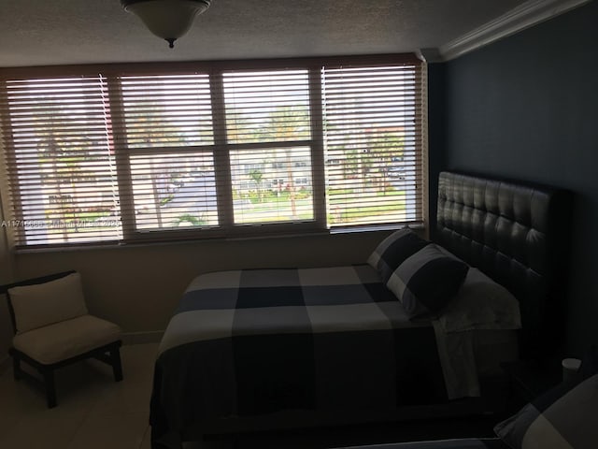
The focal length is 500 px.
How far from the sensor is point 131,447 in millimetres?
2732

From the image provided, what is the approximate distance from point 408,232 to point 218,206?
1.54 meters

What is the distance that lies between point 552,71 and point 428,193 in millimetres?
1714

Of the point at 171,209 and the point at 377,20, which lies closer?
the point at 377,20

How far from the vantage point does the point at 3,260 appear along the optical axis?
149 inches

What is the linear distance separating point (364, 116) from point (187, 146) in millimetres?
1455

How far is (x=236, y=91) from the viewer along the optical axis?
3934 millimetres

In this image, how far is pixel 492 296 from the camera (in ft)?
8.64

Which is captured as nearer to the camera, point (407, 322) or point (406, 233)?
point (407, 322)

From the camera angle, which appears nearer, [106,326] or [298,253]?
[106,326]

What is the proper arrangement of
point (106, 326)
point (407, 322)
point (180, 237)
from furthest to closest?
point (180, 237), point (106, 326), point (407, 322)

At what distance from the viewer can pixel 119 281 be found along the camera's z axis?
404 cm

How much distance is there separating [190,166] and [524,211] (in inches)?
99.2

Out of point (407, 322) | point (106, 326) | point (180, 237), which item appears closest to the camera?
point (407, 322)

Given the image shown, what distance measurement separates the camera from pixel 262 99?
3957 millimetres

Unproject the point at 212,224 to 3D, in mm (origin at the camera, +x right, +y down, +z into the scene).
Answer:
(-711, 4, 4090)

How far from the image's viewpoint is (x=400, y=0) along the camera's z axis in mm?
2385

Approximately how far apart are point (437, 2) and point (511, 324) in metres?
1.68

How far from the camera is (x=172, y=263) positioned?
4.05 meters

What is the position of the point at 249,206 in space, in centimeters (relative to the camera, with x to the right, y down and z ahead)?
(-40, -15, 408)

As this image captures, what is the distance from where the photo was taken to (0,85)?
3.79 m

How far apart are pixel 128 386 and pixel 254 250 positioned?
1.39 m

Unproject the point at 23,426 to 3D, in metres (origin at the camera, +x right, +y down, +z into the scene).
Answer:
(-1.64, 1.20, 2.97)
